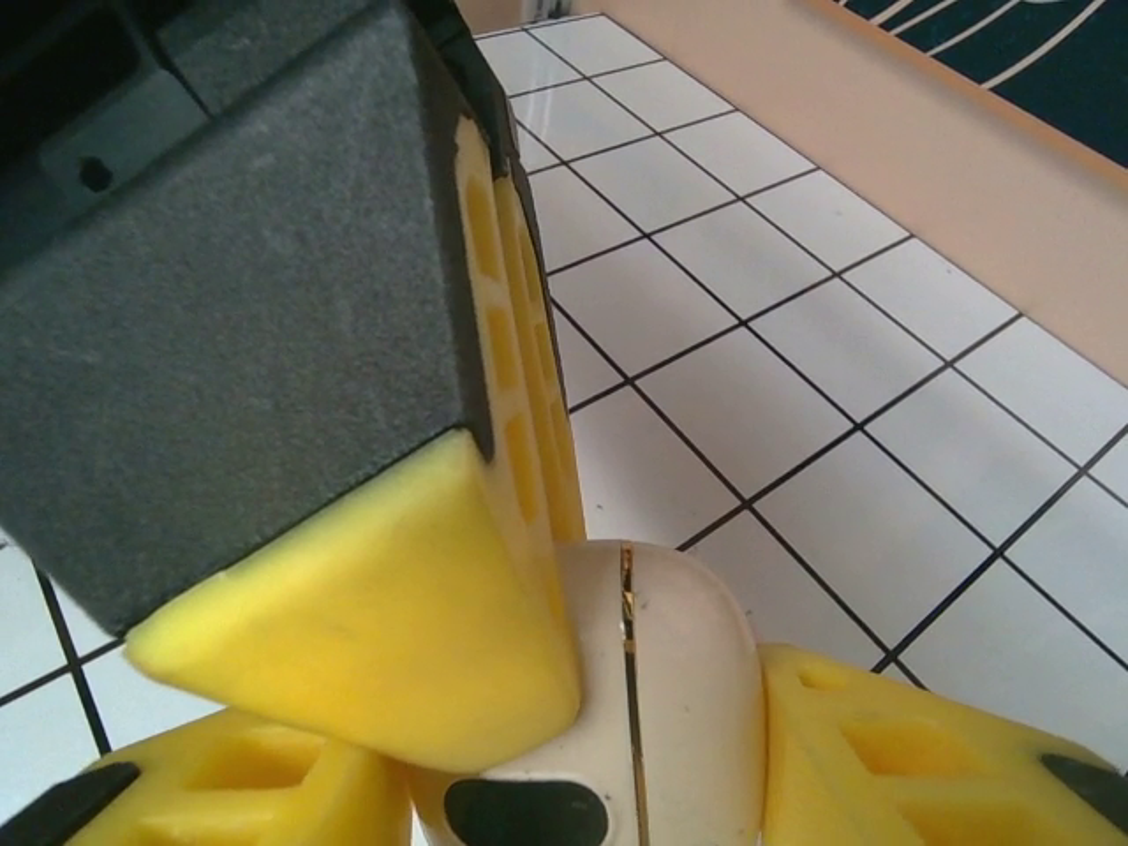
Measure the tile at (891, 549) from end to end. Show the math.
True size ≈ 9.3 cm
Opposite edges: (811, 466), (940, 599)
Apparent size = sqrt((940 - 811)^2 + (599 - 466)^2) = 185 px
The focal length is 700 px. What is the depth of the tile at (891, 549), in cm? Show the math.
Distance from the camera = focal length * true size / apparent size = 700 * 9.3 / 185 = 35.2 cm
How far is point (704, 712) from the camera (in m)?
0.07
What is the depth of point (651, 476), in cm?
37.6
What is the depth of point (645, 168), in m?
0.55
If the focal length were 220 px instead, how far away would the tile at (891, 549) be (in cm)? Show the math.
Distance from the camera = focal length * true size / apparent size = 220 * 9.3 / 185 = 11.1 cm
